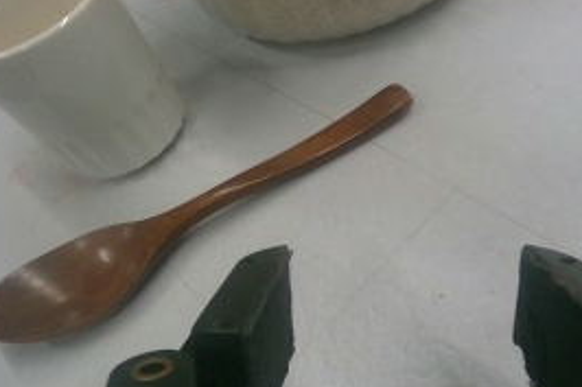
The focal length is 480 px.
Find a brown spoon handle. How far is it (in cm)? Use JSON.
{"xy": [388, 106], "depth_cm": 19.9}
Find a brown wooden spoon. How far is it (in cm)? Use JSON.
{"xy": [71, 287], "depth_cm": 17.9}
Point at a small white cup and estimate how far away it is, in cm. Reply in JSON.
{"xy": [51, 51], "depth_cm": 16.5}
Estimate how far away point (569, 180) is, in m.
0.17
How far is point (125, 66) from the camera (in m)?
0.19
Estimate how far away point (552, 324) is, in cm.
8.4
